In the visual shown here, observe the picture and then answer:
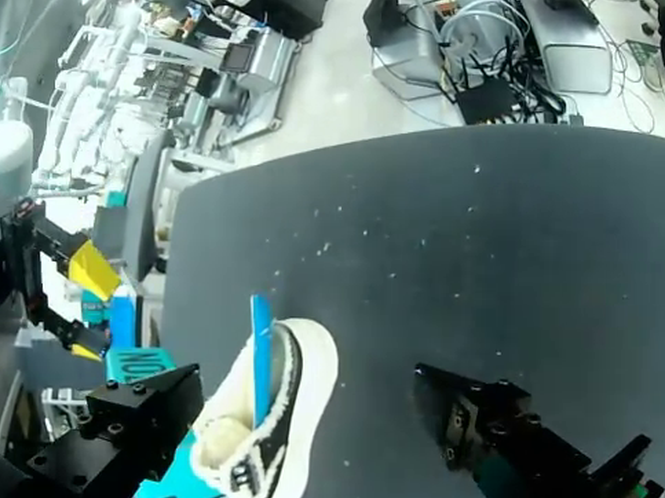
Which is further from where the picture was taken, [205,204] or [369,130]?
[369,130]

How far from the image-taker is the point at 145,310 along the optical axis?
3.729 feet

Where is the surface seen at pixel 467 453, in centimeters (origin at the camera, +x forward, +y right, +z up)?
(5.9, 3.9, -5.4)

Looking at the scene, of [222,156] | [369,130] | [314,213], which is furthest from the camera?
[222,156]

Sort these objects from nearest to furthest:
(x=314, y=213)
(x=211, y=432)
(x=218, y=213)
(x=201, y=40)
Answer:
(x=211, y=432)
(x=314, y=213)
(x=218, y=213)
(x=201, y=40)

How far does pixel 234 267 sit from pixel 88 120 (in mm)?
2144

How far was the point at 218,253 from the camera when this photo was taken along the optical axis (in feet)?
1.407

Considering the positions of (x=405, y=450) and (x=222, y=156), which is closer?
(x=405, y=450)

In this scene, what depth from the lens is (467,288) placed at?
174 millimetres

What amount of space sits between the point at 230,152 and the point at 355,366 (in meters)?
2.325

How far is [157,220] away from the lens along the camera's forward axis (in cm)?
111.6

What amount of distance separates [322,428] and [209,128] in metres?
3.134

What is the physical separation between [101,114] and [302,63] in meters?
1.463

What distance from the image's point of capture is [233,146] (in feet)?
7.086

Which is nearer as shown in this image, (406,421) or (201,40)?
(406,421)

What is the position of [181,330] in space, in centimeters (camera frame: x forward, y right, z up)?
(52.1, -30.8, -16.5)

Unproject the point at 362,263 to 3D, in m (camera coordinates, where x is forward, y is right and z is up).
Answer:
(0.236, 0.025, -0.012)

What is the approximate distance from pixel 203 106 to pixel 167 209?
1.183 meters

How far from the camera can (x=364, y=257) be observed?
0.236 m

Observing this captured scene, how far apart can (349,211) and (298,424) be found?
0.193m

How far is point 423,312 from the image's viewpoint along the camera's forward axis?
0.634 feet

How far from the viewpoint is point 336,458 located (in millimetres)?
219

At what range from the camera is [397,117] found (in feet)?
3.620
